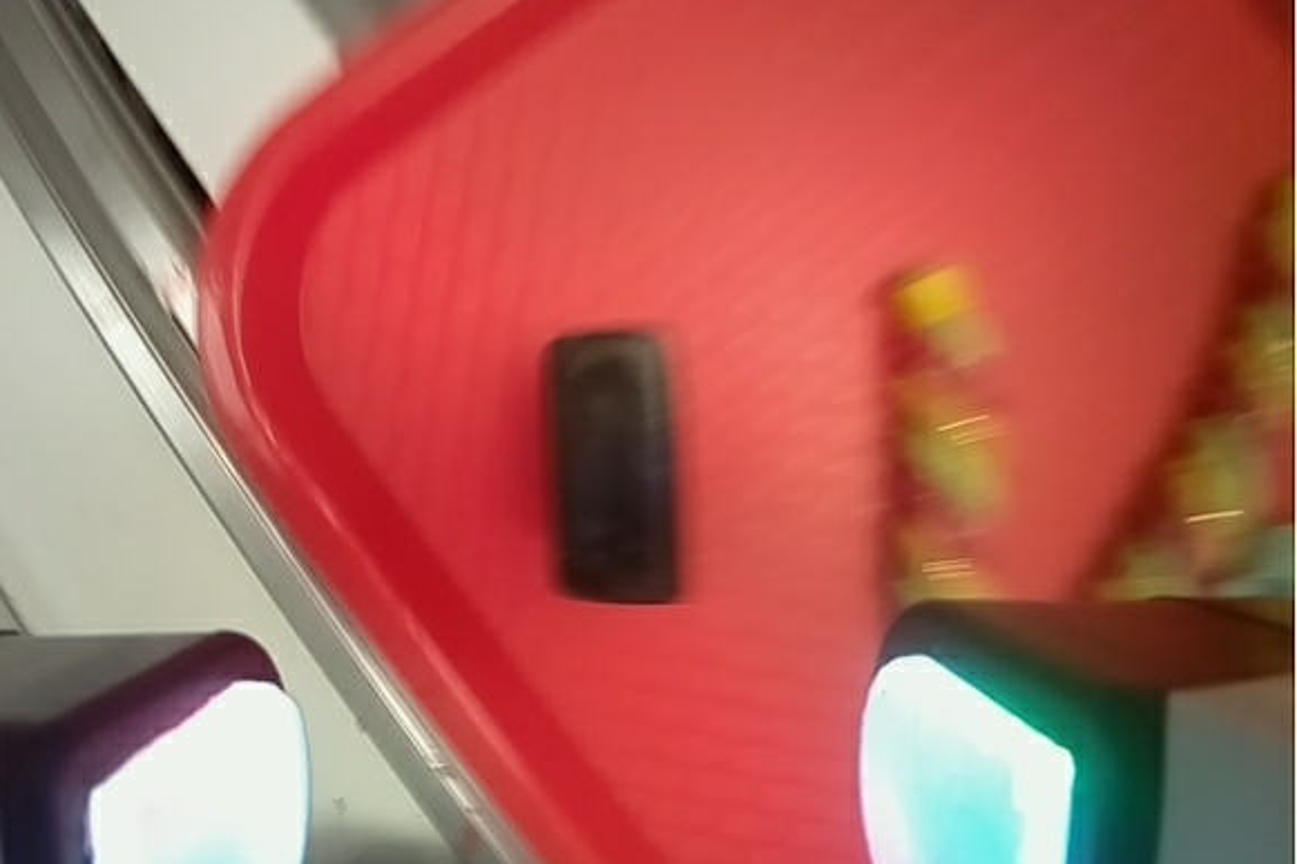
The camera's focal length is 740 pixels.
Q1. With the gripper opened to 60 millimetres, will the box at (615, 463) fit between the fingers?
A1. Yep

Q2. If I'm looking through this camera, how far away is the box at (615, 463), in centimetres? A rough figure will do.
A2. 17 centimetres

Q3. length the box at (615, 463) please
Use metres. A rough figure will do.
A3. 0.06 metres

